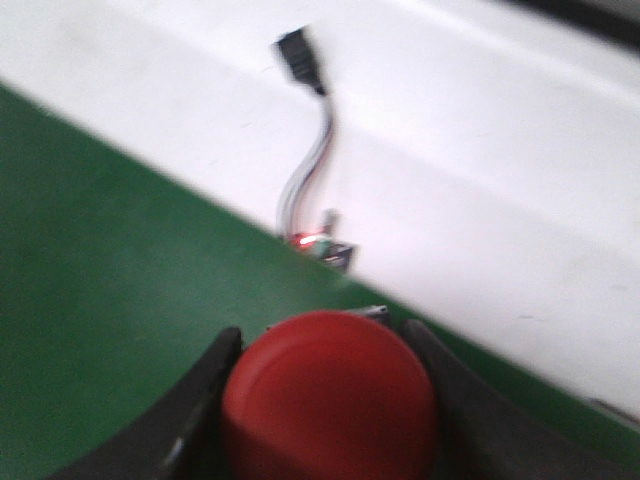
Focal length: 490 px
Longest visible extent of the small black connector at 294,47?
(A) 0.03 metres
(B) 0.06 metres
A
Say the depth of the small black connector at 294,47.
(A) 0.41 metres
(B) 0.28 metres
B
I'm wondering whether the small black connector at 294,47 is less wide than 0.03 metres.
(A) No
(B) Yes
B
